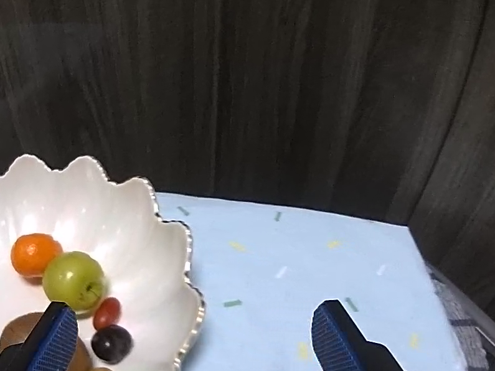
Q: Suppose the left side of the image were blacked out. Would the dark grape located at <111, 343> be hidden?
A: yes
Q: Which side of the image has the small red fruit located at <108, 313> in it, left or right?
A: left
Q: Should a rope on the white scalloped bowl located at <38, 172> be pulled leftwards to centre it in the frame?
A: no
